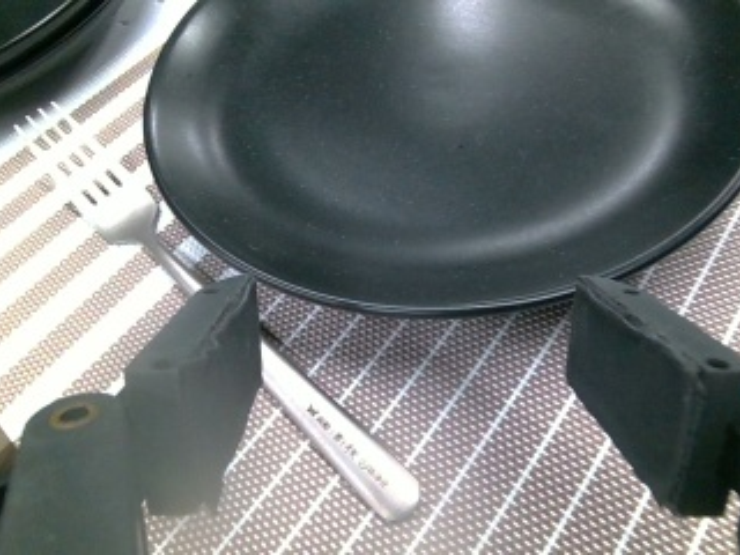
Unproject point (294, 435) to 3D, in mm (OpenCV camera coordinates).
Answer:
(-21, 45, 142)

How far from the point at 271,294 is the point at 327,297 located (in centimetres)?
4.2

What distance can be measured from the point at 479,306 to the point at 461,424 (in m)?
0.037

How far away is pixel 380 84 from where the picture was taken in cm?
19.6

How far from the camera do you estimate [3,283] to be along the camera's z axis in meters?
0.184

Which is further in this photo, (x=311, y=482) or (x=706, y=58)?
(x=706, y=58)

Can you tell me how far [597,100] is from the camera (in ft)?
0.578

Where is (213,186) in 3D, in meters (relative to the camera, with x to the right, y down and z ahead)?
(-0.052, -0.030, 0.167)

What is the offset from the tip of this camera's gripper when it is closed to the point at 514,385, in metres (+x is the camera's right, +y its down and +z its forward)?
(0.031, 0.024, 0.028)

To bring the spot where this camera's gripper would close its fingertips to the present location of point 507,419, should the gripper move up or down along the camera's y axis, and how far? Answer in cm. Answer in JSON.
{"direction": "down", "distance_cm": 3.3}

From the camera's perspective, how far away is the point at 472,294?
5.04 inches

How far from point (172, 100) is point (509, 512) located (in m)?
0.175

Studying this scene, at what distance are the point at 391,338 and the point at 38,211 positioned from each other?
0.153 metres

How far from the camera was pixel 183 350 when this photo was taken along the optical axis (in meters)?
0.070

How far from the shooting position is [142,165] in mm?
204

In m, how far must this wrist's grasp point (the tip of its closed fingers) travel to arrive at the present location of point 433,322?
0.043

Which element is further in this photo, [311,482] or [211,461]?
[311,482]

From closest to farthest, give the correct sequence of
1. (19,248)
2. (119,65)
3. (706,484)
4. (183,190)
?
(706,484)
(183,190)
(19,248)
(119,65)

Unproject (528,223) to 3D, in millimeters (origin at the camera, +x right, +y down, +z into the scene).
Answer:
(48, -16, 152)

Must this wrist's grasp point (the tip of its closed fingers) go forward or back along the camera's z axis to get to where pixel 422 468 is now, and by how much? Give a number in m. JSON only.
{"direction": "forward", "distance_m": 0.021}

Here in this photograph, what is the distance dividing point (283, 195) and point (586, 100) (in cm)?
11.2

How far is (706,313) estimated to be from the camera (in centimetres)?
14.3

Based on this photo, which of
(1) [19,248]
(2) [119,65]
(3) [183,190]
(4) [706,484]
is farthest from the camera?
(2) [119,65]

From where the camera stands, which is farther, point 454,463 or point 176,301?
point 176,301

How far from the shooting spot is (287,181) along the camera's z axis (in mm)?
175

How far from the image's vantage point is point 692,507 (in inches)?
2.69

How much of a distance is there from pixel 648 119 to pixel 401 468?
138mm
